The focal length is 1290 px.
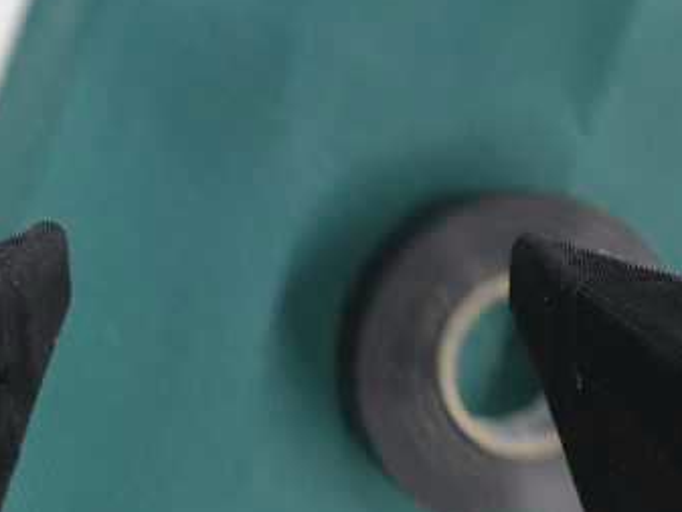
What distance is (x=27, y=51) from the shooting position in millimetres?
251

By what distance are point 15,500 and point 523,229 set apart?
0.116 m

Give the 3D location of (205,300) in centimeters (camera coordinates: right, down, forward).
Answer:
(-2.8, 0.9, 26.4)

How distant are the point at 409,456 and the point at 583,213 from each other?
61mm

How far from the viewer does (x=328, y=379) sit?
27.2 centimetres

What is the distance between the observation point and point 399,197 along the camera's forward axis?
0.899ft

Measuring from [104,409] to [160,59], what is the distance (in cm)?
7.2

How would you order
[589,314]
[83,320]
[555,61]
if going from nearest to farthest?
[589,314], [83,320], [555,61]

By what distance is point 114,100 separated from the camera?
25.6 cm

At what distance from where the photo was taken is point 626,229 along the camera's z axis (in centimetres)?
26.9

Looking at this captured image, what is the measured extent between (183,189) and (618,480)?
14.3 cm

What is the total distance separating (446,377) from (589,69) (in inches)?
3.02

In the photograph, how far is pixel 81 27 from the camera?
9.97 inches

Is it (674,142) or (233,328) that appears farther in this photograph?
(674,142)

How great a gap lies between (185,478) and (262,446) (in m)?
0.017

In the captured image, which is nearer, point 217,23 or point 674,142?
point 217,23

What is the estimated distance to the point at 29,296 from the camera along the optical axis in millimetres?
150

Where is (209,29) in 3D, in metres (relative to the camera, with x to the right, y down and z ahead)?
(-0.027, -0.046, 0.260)

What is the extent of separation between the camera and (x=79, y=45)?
254 millimetres

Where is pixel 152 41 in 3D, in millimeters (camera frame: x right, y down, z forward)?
(-38, -43, 257)

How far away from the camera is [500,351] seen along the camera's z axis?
283 millimetres

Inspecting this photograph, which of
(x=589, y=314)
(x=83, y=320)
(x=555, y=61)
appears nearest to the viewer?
(x=589, y=314)
